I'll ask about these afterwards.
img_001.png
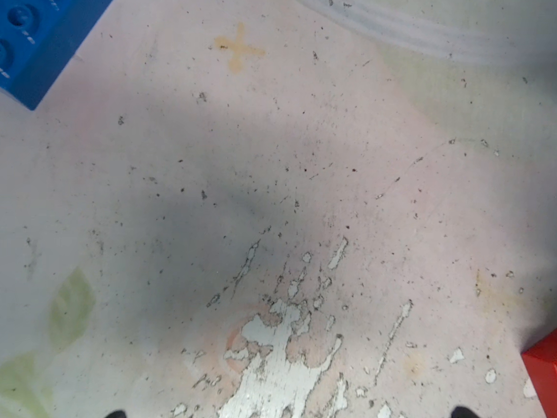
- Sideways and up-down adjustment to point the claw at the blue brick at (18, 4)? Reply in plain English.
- The alignment correction needed for the blue brick at (18, 4) in the gripper's own frame is 10 centimetres to the left and 10 centimetres up.
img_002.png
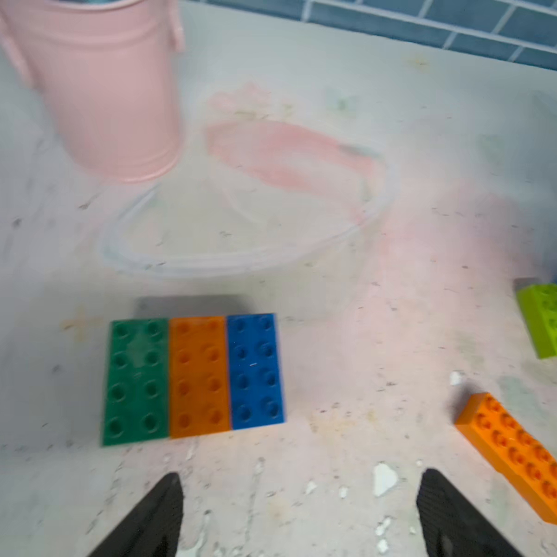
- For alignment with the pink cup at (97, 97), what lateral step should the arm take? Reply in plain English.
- With respect to the gripper tips, the lateral displacement of the pink cup at (97, 97) is 13 centimetres to the left.
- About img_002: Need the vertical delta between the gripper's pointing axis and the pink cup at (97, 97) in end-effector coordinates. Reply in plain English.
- The gripper-frame vertical offset from the gripper line to the pink cup at (97, 97) comes out to 10 centimetres up.
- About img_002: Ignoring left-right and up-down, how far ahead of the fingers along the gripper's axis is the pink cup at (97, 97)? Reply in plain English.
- For the fingertips to be even with the pink cup at (97, 97), the arm must advance 16 centimetres.
